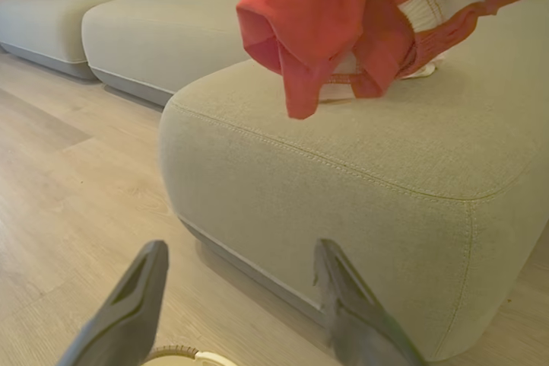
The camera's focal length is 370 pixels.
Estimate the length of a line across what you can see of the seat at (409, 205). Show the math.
Physical size ≈ 32.9 cm
Opposite edges: (383, 97), (447, 359)
Size in pixels = √((447 − 383)² + (359 − 97)²) = 270 px
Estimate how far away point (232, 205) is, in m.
0.557
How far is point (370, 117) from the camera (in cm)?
44.1
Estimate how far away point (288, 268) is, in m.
0.528
